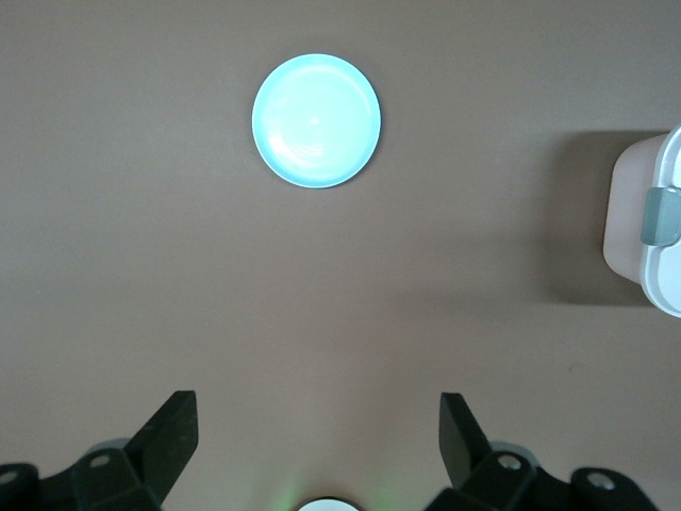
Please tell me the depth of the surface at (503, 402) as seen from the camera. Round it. Its depth is about 67 cm.
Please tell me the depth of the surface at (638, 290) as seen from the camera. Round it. Its depth is about 62 cm.
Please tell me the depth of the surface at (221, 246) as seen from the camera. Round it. Its depth is about 65 cm.
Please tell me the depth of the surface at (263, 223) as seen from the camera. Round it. Its depth is about 64 cm.
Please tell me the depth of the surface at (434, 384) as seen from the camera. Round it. Its depth is about 67 cm.
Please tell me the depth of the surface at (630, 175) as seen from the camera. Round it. Its depth is about 54 cm.
